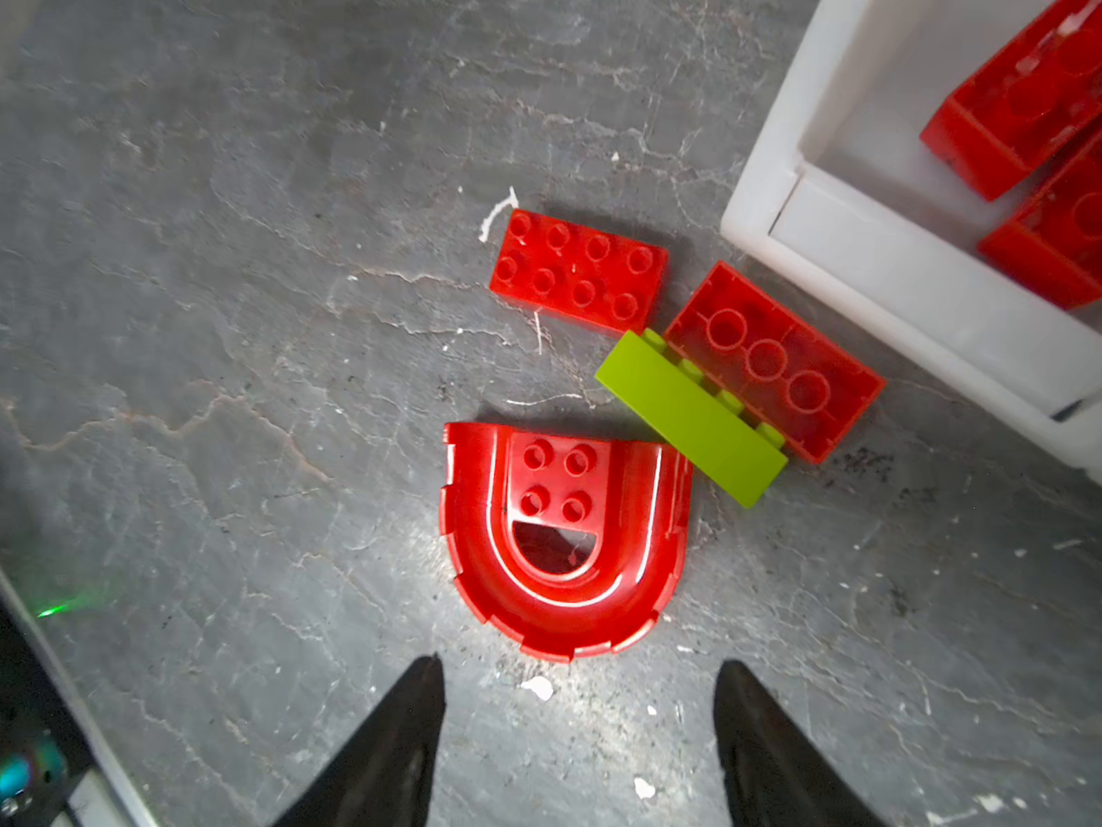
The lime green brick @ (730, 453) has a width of 1.9cm.
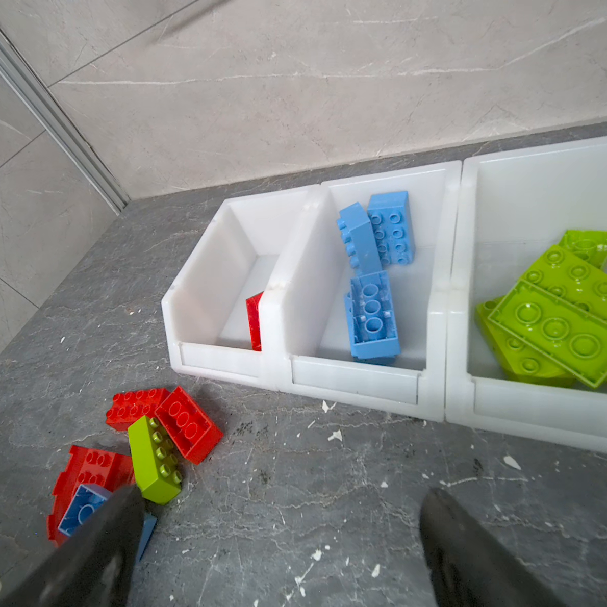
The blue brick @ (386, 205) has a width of 3.2cm.
